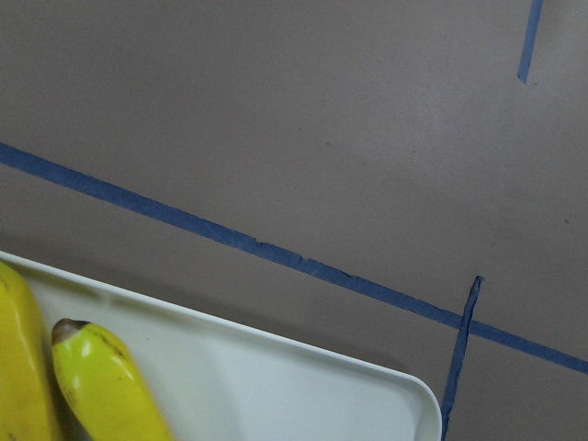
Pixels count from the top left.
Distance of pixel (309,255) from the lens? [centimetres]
About 27.2 centimetres

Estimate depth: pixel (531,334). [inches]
About 13.0 inches

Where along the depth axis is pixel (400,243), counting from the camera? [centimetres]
About 29.6 centimetres

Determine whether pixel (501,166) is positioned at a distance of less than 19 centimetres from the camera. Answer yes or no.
No

